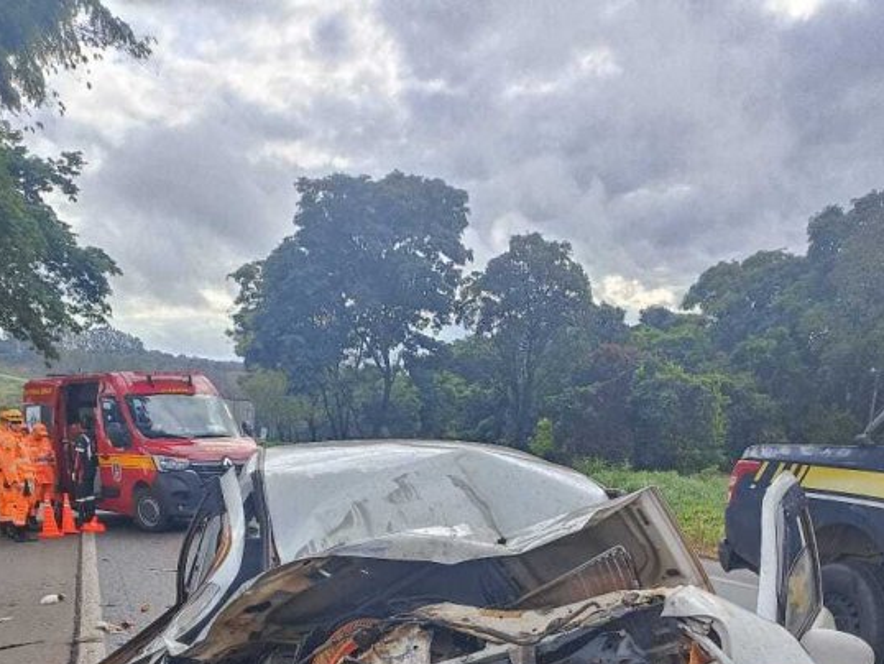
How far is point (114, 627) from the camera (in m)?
6.496
